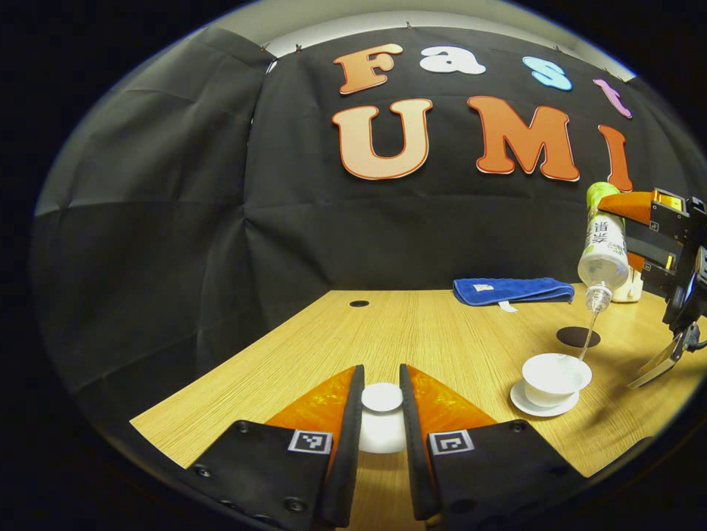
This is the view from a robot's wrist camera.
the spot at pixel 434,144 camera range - 55.9 cm
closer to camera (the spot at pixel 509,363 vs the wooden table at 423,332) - The spot at pixel 509,363
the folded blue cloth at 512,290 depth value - 54.5 cm
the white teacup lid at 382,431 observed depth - 8.1 cm
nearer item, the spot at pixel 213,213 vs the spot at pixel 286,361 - The spot at pixel 286,361
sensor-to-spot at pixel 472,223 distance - 59.7 cm
